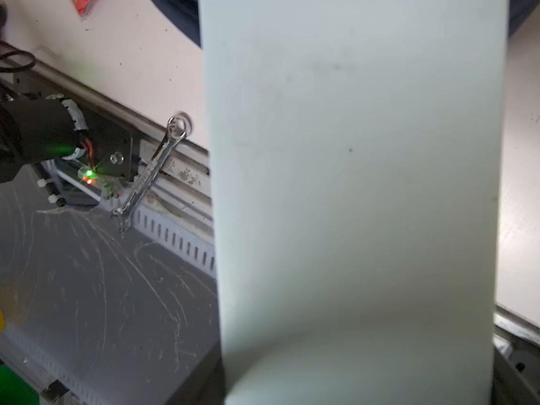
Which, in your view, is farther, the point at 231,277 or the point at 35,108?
the point at 35,108

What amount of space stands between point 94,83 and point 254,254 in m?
0.412

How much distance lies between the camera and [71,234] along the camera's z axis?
1.752ft

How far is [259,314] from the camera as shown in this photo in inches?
3.20

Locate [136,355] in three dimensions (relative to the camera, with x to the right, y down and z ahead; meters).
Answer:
(-0.174, 0.196, 0.539)

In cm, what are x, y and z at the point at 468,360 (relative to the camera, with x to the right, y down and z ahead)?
(4.4, 3.4, 6.7)

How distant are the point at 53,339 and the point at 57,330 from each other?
3.1 centimetres

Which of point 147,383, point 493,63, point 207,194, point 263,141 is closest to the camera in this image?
point 493,63

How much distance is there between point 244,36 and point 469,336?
7.7 cm

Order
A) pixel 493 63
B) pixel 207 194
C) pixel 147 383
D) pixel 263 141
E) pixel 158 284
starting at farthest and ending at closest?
pixel 147 383, pixel 158 284, pixel 207 194, pixel 263 141, pixel 493 63

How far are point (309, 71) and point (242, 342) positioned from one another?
2.40 inches

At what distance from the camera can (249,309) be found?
0.269 ft

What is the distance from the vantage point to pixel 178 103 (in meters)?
0.355

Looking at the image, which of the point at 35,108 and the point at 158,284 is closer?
the point at 35,108

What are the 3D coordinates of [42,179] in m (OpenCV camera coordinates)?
(-0.269, -0.031, 0.485)

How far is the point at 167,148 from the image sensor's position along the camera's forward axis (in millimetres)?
374

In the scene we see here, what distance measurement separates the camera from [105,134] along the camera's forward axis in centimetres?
41.4

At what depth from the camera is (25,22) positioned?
452mm

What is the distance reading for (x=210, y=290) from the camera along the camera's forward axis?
410 mm

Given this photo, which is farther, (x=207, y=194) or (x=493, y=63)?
(x=207, y=194)

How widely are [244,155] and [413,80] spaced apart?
3.9 centimetres

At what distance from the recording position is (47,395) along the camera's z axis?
27.26 inches
